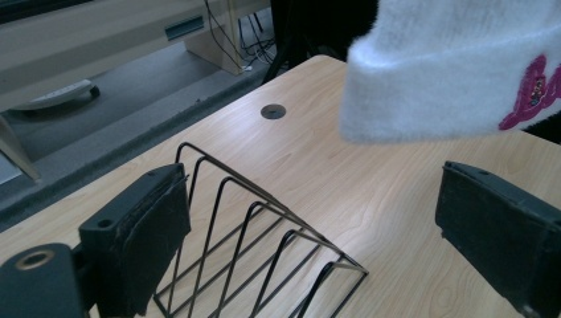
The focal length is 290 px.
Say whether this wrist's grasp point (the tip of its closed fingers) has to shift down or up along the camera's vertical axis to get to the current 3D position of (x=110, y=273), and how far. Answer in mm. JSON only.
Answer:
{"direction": "down", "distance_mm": 17}

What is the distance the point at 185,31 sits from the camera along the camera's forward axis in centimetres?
144.7

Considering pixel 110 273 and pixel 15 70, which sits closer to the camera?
pixel 110 273

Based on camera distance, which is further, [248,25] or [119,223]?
[248,25]

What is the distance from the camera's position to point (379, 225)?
37.7 centimetres

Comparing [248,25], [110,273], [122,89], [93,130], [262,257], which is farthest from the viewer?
[248,25]

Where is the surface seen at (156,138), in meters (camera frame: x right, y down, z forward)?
(-0.615, -0.103, 1.421)

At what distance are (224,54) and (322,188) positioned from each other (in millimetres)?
1552

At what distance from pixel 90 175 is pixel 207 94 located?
0.723 metres

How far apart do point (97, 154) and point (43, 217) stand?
1.080 meters

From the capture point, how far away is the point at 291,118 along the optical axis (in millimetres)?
539

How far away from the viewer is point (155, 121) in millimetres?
1498

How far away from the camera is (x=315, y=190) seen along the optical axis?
42.2 centimetres

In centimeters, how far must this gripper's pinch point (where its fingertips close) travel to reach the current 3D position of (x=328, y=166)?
34.7

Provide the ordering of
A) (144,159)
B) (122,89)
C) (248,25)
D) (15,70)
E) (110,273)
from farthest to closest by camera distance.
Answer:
(248,25) → (122,89) → (15,70) → (144,159) → (110,273)

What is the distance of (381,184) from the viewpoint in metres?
0.424

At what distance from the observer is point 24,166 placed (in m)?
1.188

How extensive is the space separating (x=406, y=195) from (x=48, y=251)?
420mm

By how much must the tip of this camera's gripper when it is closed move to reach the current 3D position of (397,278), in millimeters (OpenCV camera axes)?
(125, 130, 216)

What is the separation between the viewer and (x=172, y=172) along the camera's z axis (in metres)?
0.083

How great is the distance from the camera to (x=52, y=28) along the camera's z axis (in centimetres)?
105.5

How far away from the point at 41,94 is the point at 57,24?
0.921ft

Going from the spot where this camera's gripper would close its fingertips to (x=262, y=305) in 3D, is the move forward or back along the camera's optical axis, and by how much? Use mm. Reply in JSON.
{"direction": "forward", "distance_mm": 202}

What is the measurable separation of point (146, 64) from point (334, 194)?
1.926 meters

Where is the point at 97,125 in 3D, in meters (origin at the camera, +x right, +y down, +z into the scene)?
(-0.964, -0.179, 1.498)

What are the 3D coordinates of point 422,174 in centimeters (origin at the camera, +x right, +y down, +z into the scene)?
(21.6, 2.3, 43.6)

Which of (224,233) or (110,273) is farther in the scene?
(224,233)
